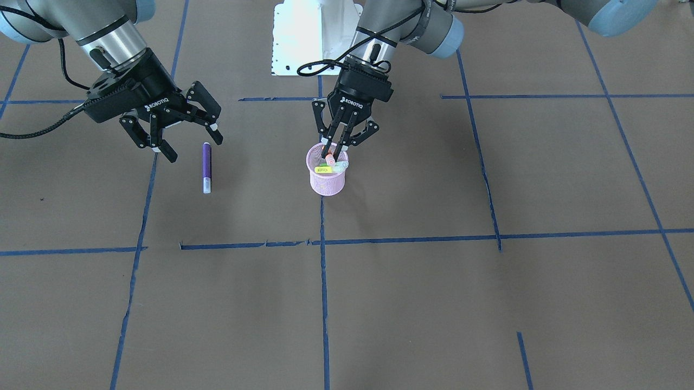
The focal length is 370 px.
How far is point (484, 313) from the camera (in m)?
0.785
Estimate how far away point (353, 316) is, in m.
0.776
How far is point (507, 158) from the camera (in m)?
0.946
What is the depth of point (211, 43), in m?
1.063
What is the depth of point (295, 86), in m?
1.010
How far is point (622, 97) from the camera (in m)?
1.046
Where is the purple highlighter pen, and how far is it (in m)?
(207, 160), 0.895 m
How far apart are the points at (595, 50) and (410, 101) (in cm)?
61.1
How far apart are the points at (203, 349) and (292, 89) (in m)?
0.666
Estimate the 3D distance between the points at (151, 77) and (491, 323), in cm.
76.3
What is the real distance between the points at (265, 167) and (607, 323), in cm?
82.8
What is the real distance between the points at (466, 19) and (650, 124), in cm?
58.9
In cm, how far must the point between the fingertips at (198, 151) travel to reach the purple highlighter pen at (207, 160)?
26.1
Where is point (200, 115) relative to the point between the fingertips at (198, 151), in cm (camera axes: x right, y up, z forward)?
1.8, 5.4, -3.4
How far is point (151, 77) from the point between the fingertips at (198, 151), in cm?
14.6
